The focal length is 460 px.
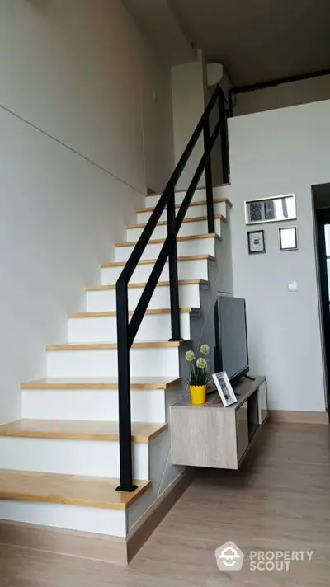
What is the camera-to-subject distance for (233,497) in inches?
91.9

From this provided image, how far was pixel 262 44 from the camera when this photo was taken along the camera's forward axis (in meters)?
5.40

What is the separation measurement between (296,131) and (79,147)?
1940mm

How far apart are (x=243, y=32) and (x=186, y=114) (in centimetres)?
107

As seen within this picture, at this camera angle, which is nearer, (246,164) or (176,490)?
(176,490)

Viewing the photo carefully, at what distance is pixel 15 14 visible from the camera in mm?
2662

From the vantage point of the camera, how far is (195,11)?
188 inches

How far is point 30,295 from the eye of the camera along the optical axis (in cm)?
261

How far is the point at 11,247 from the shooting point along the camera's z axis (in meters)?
2.46

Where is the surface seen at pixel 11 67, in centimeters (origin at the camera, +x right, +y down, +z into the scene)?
(-88, -129, 260)

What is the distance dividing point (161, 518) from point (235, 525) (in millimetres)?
336

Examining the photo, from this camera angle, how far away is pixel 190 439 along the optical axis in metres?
2.24

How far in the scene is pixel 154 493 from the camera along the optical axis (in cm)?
206

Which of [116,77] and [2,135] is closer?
[2,135]

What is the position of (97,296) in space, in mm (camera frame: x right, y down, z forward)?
(-475, 20, 3213)

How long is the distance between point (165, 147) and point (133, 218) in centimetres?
157

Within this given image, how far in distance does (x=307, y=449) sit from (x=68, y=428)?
5.59ft

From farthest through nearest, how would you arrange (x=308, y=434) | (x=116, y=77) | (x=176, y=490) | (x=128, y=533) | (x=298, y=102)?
(x=298, y=102) > (x=116, y=77) > (x=308, y=434) > (x=176, y=490) > (x=128, y=533)

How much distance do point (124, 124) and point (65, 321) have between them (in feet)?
7.01

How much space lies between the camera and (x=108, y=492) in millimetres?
1839

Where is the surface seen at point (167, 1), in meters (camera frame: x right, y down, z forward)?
(0.02, -2.86, 4.45)

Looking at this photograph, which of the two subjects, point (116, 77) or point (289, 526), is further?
point (116, 77)

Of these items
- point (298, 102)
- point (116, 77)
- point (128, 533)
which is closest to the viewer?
point (128, 533)
